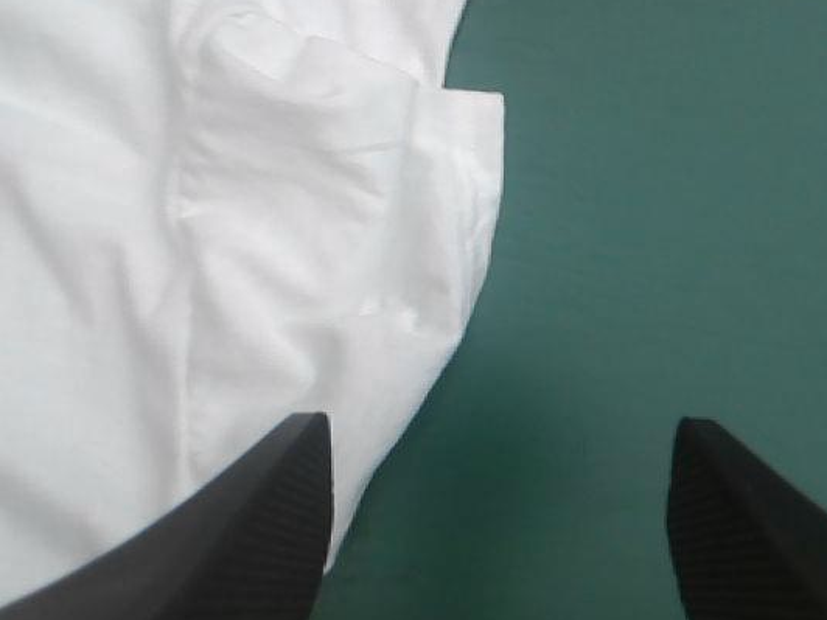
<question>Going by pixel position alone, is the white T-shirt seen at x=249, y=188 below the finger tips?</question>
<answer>No.</answer>
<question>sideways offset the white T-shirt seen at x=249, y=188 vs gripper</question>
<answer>Should be 8.5 centimeters to the left.</answer>
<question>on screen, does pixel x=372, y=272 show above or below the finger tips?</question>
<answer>In the shot, pixel x=372, y=272 is above the finger tips.</answer>
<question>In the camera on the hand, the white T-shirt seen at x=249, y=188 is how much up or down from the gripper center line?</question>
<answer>It's 0.6 centimeters up.</answer>
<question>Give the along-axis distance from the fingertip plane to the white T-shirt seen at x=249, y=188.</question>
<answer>Around 15.2 centimeters to go.</answer>
